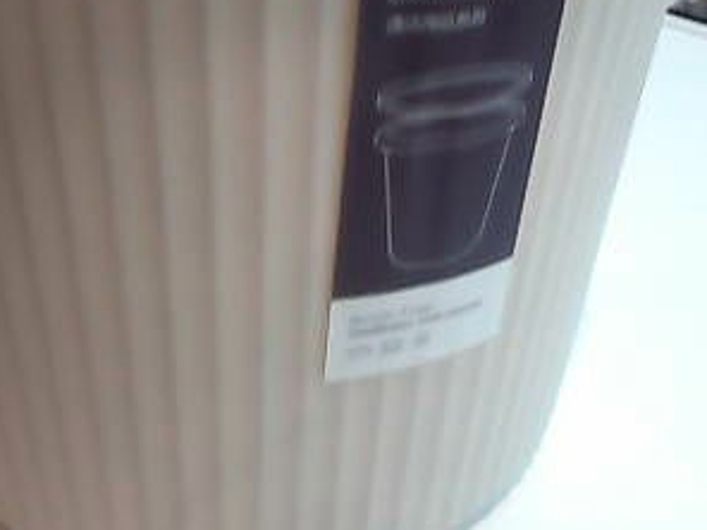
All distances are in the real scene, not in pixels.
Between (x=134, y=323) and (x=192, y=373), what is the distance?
0.016 m

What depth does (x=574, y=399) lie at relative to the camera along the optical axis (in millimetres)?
339

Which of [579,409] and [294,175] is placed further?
[579,409]

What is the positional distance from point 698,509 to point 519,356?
0.083m

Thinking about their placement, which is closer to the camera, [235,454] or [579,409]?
[235,454]

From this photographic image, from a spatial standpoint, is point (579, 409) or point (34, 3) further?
point (579, 409)

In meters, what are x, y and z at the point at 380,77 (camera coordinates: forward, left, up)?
(0.187, -0.005, 0.033)

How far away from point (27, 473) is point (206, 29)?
0.132 m

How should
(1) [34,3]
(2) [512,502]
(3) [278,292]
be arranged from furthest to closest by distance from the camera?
(2) [512,502]
(3) [278,292]
(1) [34,3]

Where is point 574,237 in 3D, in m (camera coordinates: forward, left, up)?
(0.252, -0.052, 0.006)

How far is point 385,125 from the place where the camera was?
19.4 centimetres

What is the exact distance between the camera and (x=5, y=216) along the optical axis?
212mm

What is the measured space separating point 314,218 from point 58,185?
0.154 feet

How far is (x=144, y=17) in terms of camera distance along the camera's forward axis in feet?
0.578

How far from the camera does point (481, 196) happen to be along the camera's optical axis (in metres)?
0.215

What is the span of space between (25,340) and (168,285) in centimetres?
4.1

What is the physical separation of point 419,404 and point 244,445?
0.129ft

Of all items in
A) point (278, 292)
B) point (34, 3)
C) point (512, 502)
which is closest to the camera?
point (34, 3)

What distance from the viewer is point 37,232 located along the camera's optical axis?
21.2cm

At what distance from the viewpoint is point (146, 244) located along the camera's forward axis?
20.6 centimetres

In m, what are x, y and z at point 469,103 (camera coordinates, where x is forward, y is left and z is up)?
(0.198, -0.021, 0.030)

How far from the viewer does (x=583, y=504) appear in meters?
0.304

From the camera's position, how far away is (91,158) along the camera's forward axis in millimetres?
196
